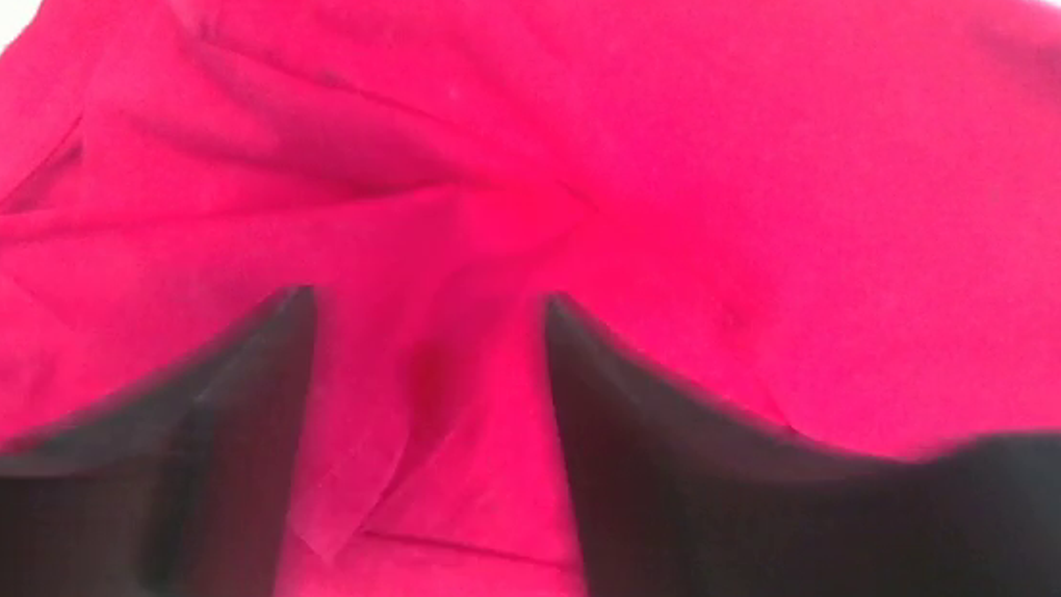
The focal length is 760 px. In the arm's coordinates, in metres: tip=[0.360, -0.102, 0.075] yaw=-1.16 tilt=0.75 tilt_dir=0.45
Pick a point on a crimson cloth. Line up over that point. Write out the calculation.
Crimson cloth: at (430, 35)
Where the gripper would land: (433, 260)
Gap right in the image: about -0.001 m
Gap up in the image: about 0.057 m
Image right, in the arm's axes = (cos(yaw), sin(yaw)) = (cos(-1.16), sin(-1.16)) = (0.399, -0.917)
Image up, in the arm's axes = (-sin(yaw), cos(yaw)) = (0.917, 0.399)
Move = gap right * image right + gap up * image up = -0.001 * (0.399, -0.917) + 0.057 * (0.917, 0.399) = (0.052, 0.024) m
Target = tip + move = (0.360, -0.102) + (0.052, 0.024) = (0.412, -0.078) m
Distance to move = sqrt(0.052^2 + 0.024^2) = 0.057 m
Lined up to begin with (within 0.02 m)? 0.057 >= 0.02, so no
